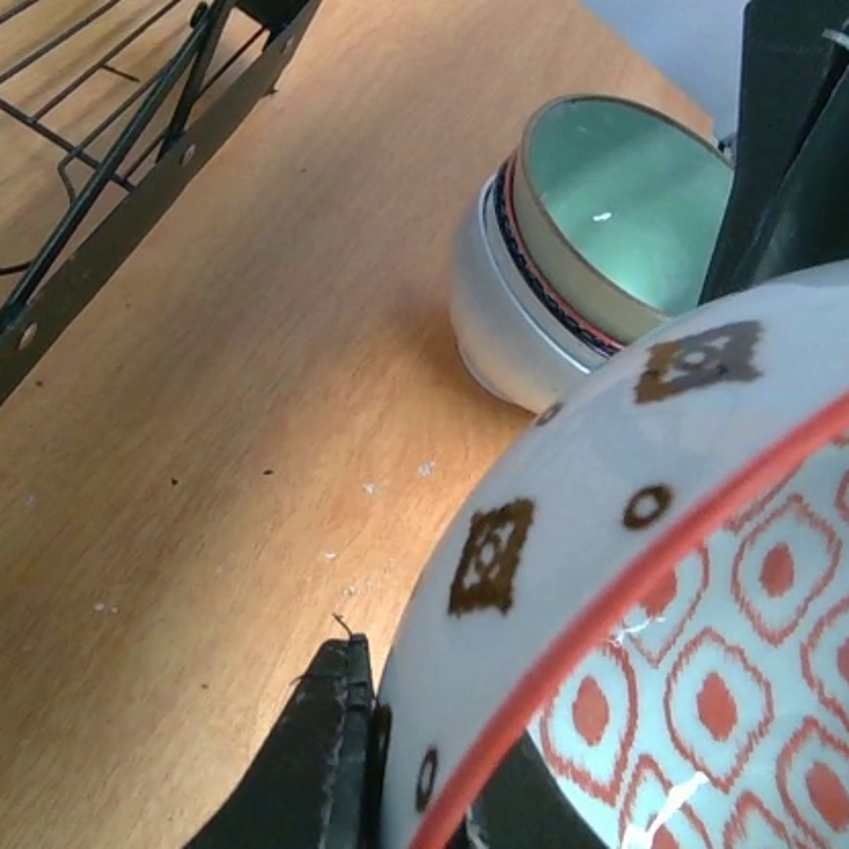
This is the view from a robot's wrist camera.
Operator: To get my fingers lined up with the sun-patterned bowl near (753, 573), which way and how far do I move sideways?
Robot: 5.0 cm right
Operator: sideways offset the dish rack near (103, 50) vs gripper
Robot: 13.3 cm left
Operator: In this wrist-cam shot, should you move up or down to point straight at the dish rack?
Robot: Up
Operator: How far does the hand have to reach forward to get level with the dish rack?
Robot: 30.9 cm
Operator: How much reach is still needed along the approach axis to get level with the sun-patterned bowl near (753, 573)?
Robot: 2.1 cm
